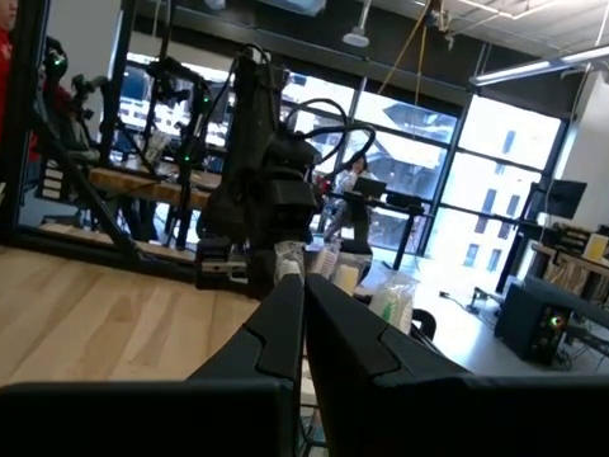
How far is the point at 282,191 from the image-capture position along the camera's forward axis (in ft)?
1.445

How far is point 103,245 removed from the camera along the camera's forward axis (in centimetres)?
71.7

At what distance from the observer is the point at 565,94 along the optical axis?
16.034ft

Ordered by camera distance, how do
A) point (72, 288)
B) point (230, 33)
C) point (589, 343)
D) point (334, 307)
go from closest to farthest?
1. point (334, 307)
2. point (72, 288)
3. point (589, 343)
4. point (230, 33)

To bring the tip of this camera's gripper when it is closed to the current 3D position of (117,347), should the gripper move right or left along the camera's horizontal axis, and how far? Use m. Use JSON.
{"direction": "left", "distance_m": 0.221}

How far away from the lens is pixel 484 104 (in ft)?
15.743

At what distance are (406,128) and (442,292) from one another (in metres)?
1.852

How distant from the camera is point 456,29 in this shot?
14.612 feet

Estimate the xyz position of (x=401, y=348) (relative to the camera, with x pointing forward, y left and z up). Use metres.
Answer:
(0.069, -0.016, -0.020)

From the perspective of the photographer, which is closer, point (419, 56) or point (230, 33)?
point (230, 33)

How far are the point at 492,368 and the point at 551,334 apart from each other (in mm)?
638

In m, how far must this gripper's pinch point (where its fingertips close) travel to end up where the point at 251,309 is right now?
0.601

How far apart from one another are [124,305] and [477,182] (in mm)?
4974

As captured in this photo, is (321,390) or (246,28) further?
(246,28)

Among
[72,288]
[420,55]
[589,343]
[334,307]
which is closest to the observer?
[334,307]

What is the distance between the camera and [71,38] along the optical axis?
10.061ft

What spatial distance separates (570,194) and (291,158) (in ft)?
13.101

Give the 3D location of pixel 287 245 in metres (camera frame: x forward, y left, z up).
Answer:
(0.428, 0.019, -0.018)

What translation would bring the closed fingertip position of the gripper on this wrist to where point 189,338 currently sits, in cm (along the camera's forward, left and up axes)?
(42.7, 15.4, -12.8)

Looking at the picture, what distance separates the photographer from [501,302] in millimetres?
3478

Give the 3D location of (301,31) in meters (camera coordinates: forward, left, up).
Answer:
(4.243, 0.040, 2.043)

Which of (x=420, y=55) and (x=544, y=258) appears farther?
(x=420, y=55)

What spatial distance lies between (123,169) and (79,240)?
1122mm

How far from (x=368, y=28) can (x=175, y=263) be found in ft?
14.273

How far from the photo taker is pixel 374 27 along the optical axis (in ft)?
14.417

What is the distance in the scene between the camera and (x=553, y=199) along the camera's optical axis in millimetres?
3831

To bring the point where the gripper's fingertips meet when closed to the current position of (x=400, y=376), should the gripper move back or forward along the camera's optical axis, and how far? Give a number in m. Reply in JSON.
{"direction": "back", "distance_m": 0.050}
